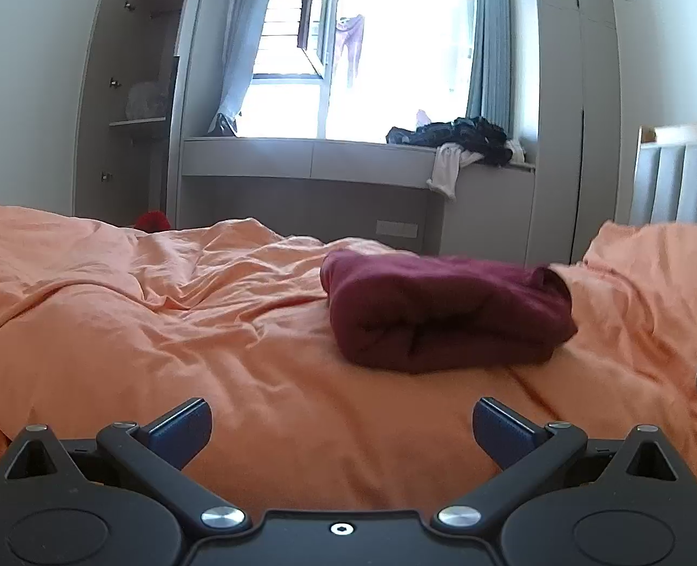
Of the spot at (204, 507) and the spot at (337, 110), the one with the larger depth is the spot at (337, 110).
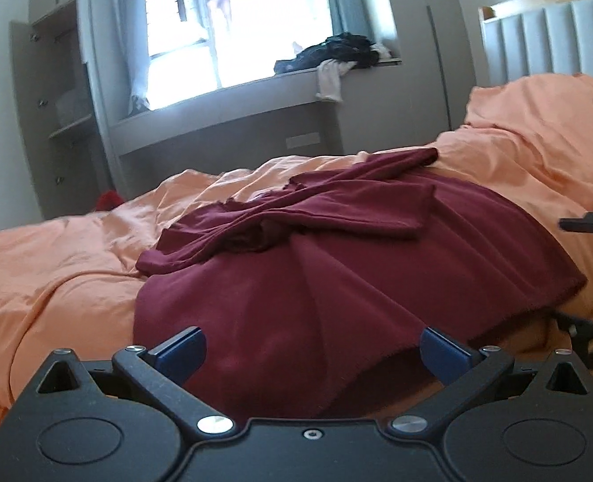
Of the spot at (200, 251) and the spot at (415, 421), the one with the larger depth is the spot at (200, 251).
